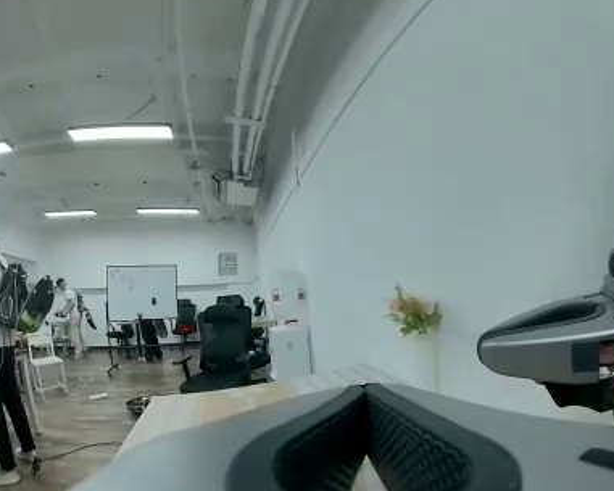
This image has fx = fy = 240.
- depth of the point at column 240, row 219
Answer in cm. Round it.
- 587 cm
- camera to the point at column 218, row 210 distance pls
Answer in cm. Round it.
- 553 cm
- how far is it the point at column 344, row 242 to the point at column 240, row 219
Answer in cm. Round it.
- 493 cm
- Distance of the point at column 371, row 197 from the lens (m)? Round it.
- 1.06 m
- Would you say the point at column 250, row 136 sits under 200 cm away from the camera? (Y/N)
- N
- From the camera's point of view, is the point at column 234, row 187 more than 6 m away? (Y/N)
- N
